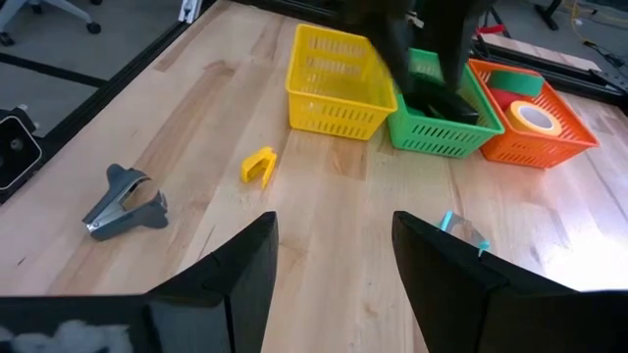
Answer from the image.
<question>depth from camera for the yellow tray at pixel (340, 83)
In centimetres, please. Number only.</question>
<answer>42.6</answer>
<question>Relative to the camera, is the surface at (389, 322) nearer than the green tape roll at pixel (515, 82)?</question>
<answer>Yes</answer>
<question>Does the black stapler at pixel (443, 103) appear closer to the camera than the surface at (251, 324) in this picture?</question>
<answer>No</answer>
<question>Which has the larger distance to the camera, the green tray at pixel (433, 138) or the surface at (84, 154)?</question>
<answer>green tray at pixel (433, 138)</answer>
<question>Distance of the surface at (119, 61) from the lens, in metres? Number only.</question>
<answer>1.693</answer>
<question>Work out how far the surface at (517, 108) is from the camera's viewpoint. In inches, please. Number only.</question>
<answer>14.6</answer>
